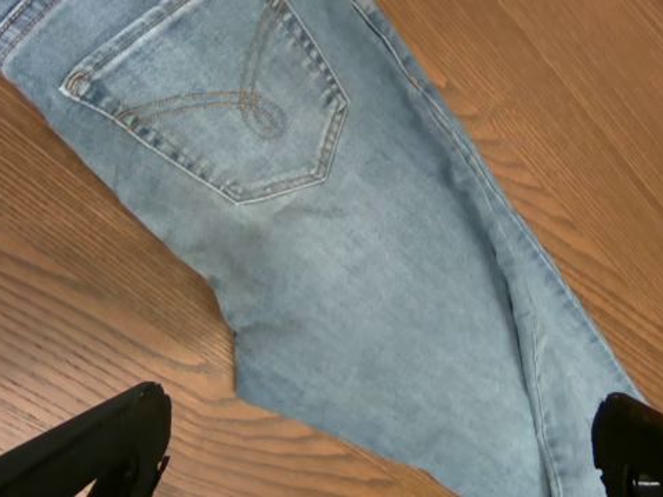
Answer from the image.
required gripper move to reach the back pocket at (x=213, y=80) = 12 centimetres to the left, 4 centimetres up, 25 centimetres forward
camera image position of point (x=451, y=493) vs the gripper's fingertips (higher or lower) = lower
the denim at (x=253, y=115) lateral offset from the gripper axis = 9 centimetres to the left
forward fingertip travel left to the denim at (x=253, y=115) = 25 centimetres
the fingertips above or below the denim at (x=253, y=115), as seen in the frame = below
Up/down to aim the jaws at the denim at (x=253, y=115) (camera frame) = up
